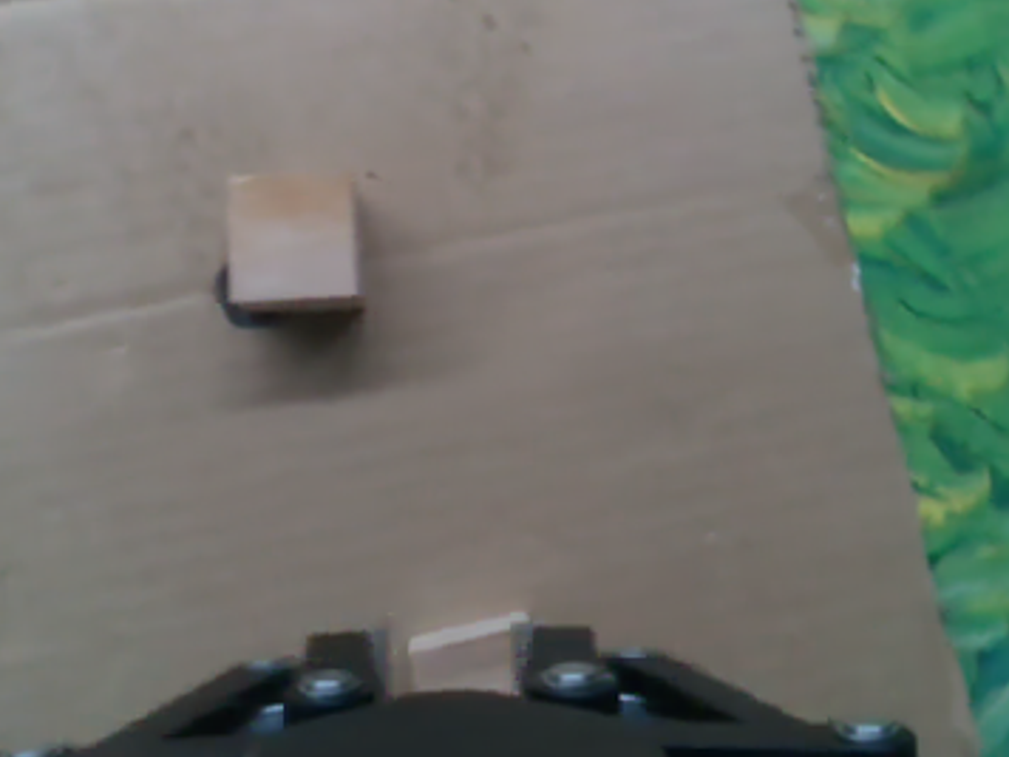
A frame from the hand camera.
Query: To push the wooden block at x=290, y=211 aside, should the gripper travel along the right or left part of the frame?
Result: left
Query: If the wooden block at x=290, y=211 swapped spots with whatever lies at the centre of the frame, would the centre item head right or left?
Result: left
